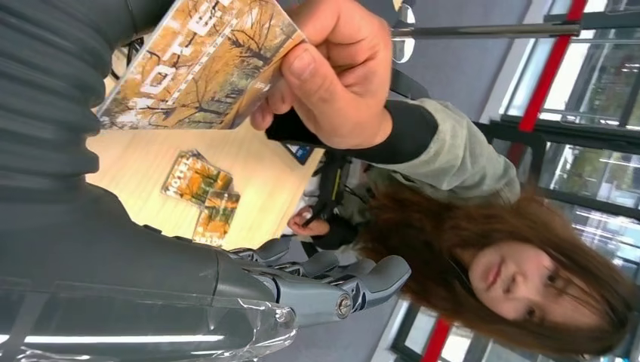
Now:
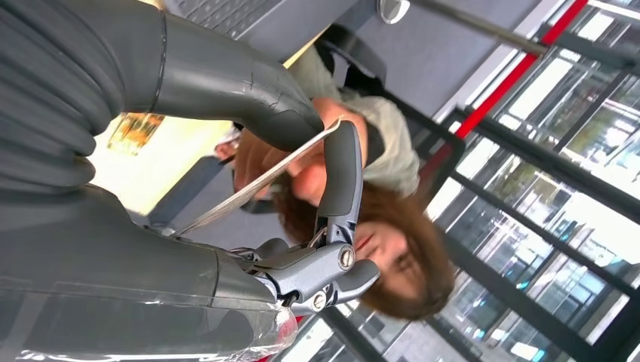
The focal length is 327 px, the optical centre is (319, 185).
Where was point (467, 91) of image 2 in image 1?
[496, 102]
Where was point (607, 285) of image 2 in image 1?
out of view
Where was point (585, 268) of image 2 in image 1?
out of view
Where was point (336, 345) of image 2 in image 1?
out of view
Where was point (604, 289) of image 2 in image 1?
out of view
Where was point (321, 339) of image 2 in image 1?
out of view
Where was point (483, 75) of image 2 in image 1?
[505, 82]
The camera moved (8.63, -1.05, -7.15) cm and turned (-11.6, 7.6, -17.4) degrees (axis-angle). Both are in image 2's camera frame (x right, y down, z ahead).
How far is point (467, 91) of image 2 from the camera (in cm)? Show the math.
Same point in image 1: (496, 102)
Lens distortion: small
Without the rotation = (496, 102) rotated by (11.6, -7.6, 17.4) degrees = (478, 88)
Parallax in x = 478 - 467 = 11 px
Pixels from centre = 478 - 319 = 159 px
Depth = (focal length · move right - pixels from centre · move ahead) / parallax = (327 · 8.63 - 159 · (-7.15)) / 11 = (2822.01 - (-1136.85)) / 11 = 3958.86 / 11 = 359.9 cm
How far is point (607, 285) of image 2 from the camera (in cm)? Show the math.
Same point in image 1: out of view, so can't triangulate
Estimated depth ≈ 275.2 cm
